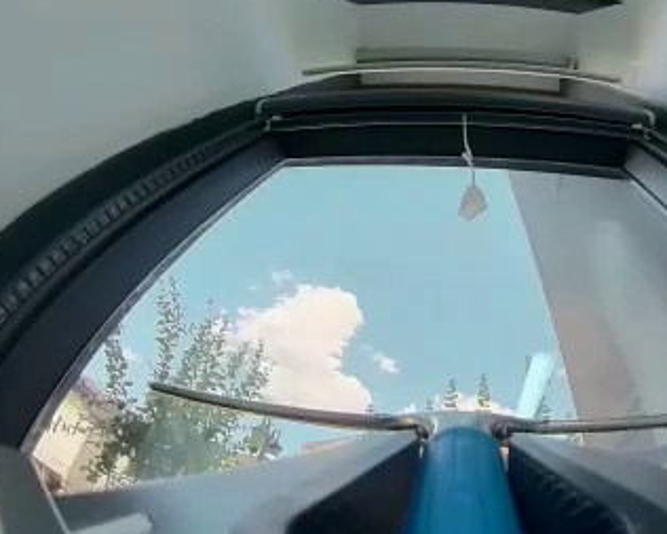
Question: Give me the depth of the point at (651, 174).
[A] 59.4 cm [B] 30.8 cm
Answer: [B] 30.8 cm

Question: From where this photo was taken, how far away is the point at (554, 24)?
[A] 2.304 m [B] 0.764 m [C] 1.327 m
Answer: [B] 0.764 m

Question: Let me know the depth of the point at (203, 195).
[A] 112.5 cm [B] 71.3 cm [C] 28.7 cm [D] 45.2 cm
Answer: [D] 45.2 cm

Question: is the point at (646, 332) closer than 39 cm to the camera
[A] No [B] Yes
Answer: [B] Yes

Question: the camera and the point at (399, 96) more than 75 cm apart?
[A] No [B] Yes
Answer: [A] No

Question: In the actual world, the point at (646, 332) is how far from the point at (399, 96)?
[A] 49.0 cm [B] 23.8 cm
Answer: [A] 49.0 cm

